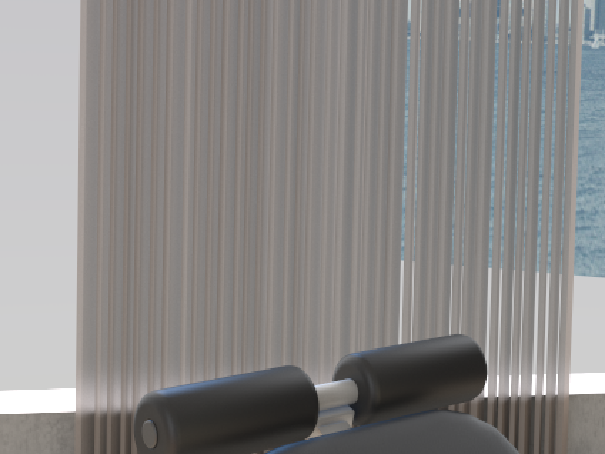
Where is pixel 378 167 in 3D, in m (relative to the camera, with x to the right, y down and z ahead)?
(0.17, -0.13, 2.84)

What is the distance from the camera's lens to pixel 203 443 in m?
1.30

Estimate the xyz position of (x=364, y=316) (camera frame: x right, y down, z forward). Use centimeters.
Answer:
(14, 20, 289)

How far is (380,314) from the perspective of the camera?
2902 millimetres

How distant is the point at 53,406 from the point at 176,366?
1.00 ft

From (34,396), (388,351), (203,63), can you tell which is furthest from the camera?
(34,396)

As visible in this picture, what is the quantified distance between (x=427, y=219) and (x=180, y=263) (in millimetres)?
561

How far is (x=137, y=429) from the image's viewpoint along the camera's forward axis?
133 centimetres

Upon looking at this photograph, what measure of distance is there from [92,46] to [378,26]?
2.04 feet

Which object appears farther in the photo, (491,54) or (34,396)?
(34,396)

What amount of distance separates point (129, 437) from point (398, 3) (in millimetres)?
1121

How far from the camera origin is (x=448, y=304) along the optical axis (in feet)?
9.65

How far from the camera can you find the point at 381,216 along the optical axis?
286 cm

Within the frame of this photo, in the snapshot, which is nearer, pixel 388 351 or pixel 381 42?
pixel 388 351

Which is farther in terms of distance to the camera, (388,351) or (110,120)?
(110,120)

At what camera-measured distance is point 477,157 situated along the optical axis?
290 cm

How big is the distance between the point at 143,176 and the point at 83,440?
1.92 ft

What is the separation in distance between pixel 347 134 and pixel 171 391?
1584 millimetres

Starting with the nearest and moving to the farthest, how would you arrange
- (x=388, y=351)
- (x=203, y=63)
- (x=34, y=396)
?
(x=388, y=351) < (x=203, y=63) < (x=34, y=396)

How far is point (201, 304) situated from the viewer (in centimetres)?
287

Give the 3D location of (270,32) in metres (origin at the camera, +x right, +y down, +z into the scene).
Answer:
(-0.07, -0.43, 2.80)

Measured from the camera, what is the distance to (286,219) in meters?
2.84

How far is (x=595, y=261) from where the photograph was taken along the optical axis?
32333 mm
